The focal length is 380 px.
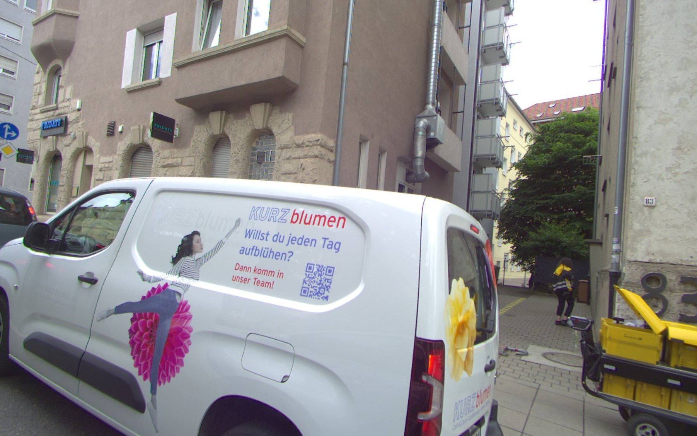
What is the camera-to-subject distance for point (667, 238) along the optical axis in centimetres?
473

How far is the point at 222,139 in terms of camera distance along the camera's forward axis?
9.71 metres

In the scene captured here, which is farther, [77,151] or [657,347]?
[77,151]

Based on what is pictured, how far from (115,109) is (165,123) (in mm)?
3445

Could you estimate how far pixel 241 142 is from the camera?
8880 millimetres

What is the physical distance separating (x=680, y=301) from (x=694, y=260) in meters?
0.49

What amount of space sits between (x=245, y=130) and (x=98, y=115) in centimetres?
713

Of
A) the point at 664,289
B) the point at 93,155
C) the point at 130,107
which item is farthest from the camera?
the point at 93,155

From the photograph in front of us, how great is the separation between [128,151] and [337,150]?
741cm

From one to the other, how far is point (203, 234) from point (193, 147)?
8470 mm

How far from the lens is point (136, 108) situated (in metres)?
11.4

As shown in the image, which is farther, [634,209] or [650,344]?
[634,209]

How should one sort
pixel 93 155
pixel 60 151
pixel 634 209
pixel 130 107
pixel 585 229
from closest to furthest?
pixel 634 209, pixel 130 107, pixel 93 155, pixel 60 151, pixel 585 229

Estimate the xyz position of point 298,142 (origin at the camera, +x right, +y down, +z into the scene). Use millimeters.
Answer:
(-1042, -1486, 7874)

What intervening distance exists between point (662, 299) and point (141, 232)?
18.3ft

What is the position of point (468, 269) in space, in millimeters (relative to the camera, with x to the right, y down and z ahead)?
(598, 246, 1906)

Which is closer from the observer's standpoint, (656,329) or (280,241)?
(280,241)

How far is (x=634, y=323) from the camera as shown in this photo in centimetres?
462

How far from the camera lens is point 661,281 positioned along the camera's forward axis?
466 centimetres

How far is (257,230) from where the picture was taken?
1998 millimetres

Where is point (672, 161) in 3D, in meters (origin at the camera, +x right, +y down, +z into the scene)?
(3.98, -0.66, 4.76)

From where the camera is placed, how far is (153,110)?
430 inches

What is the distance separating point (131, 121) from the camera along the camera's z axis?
37.8ft
